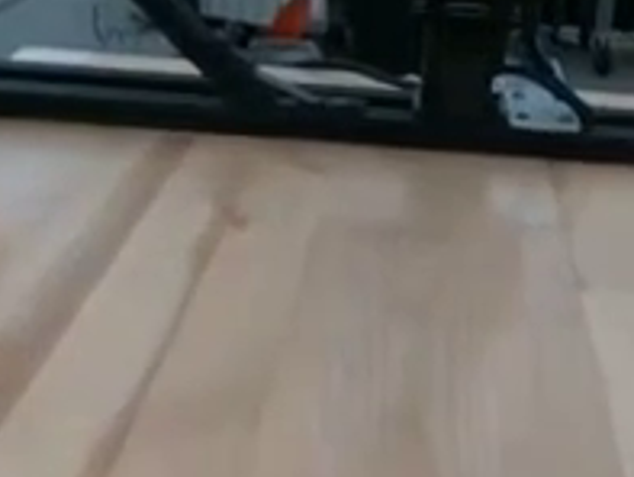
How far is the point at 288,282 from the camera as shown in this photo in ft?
1.68

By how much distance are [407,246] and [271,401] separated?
6.68 inches

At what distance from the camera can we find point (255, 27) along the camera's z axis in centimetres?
283.8

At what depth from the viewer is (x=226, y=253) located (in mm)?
543

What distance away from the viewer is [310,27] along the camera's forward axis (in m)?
3.00

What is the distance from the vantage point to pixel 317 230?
0.57 m

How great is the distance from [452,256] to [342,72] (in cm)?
33.6

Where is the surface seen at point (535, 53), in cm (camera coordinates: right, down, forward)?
(15.1, -12.5, 71.6)

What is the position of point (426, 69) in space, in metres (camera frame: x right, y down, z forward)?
(0.074, -0.110, 0.701)

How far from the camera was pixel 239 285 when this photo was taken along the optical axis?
50.8cm

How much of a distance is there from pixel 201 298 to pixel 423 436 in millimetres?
148

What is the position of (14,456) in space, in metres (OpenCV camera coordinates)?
(-0.105, 0.078, 0.379)

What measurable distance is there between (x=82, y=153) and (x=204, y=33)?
0.368 feet

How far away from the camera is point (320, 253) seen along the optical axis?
0.55m

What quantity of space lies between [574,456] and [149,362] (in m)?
0.18

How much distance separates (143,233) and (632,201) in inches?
11.44

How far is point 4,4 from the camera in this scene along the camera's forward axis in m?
3.83

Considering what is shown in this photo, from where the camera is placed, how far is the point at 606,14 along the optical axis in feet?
13.61
